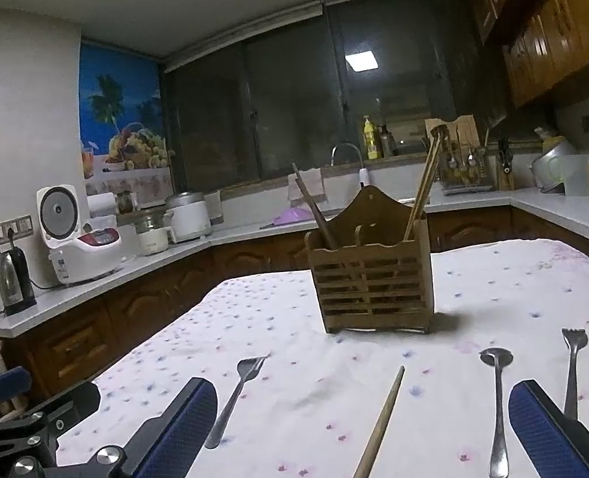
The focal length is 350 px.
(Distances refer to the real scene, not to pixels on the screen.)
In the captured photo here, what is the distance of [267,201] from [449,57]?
146.2 centimetres

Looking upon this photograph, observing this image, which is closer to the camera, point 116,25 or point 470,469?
point 470,469

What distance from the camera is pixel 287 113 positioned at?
89.15 inches

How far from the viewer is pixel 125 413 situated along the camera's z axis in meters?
0.339

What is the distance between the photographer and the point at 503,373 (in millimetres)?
264

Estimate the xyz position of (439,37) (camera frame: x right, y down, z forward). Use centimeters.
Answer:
(83.0, -130.8, 182.1)

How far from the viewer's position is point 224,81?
2.386 meters

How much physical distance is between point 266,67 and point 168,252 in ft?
4.823

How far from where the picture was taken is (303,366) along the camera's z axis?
0.378 m

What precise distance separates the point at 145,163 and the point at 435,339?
7.837 ft

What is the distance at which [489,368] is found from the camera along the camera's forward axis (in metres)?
0.280

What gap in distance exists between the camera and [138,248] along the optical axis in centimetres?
183.0

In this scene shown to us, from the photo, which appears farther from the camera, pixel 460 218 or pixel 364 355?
pixel 460 218

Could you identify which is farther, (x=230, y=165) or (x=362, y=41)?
(x=230, y=165)

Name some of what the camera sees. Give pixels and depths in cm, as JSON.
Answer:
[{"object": "metal fork", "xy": [234, 400], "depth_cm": 33.5}, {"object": "metal spoon", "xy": [497, 410], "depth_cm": 21.8}, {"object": "wooden slatted utensil holder", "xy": [375, 282], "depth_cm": 41.5}, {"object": "single wooden chopstick", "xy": [362, 473], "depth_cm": 20.1}]

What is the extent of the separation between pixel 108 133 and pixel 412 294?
7.302ft

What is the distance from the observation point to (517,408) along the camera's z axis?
0.085 m

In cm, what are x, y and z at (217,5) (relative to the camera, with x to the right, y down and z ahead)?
(-57.5, -151.9, 189.6)
